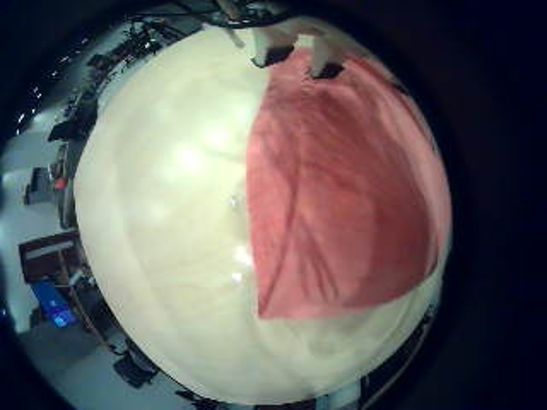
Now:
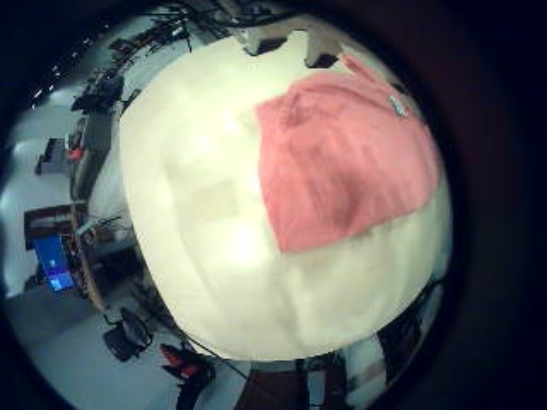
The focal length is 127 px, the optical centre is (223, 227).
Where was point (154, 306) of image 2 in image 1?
hidden
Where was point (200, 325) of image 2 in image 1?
[198, 387]
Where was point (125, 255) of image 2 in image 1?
hidden
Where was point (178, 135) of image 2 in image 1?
[118, 259]
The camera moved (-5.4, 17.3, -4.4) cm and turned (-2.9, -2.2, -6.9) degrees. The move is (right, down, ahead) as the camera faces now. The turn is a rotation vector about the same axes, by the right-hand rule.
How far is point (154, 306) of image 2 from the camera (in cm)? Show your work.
Same point in image 1: hidden, so can't triangulate
Depth ≈ 146.1 cm
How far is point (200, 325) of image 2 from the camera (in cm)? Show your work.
Same point in image 1: (198, 387)
Lens distortion: too large to triangulate
Depth ≈ 23.1 cm
